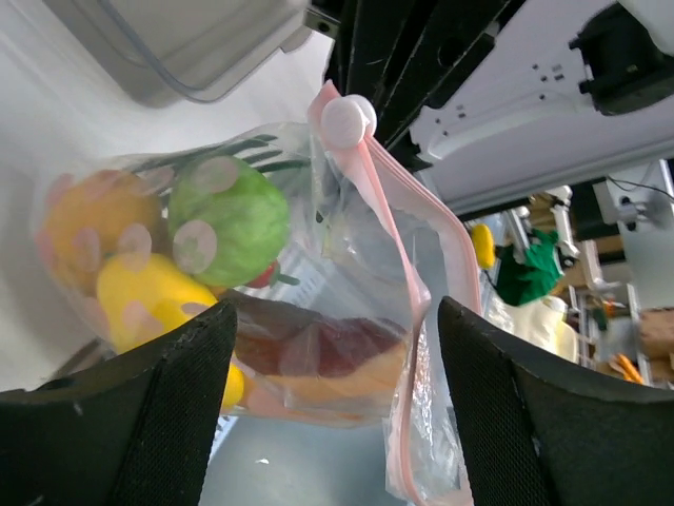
Do you think the surface at <28, 80> or the surface at <156, 461> is closer to the camera?
The surface at <156, 461>

Let me know the depth of the surface at <522, 350>.
96 mm

Of the two, the surface at <572, 212> and the surface at <30, 273>, which one is farther back?
The surface at <572, 212>

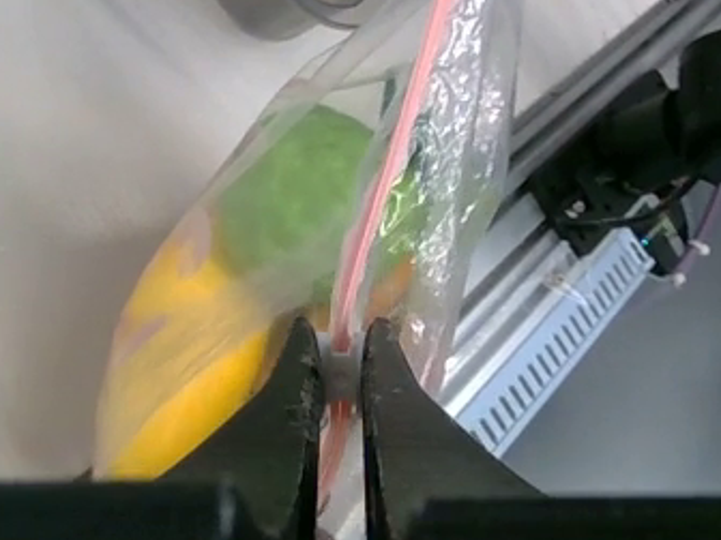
Do you think the surface at <672, 61> or the surface at <97, 181> is closer to the camera?
The surface at <97, 181>

Let me know the depth of the surface at <496, 365>.
530 mm

Of the two, the surface at <56, 18> and the surface at <526, 451>, which one is farther back?
The surface at <526, 451>

